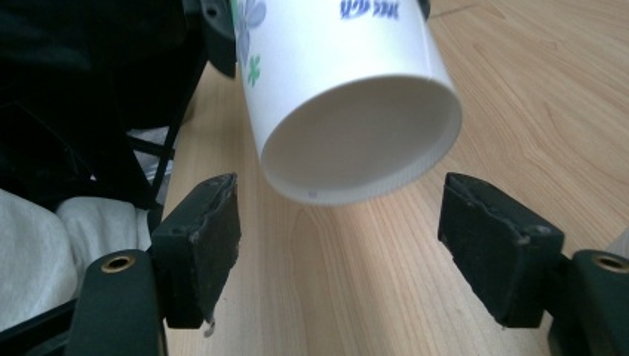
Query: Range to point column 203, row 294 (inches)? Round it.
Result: 3 inches.
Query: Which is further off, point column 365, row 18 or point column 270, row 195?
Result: I'd go with point column 270, row 195.
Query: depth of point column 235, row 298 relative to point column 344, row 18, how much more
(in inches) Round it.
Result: Point column 235, row 298 is farther by 6 inches.
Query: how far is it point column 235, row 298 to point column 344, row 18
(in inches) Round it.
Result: Around 8 inches, point to point.
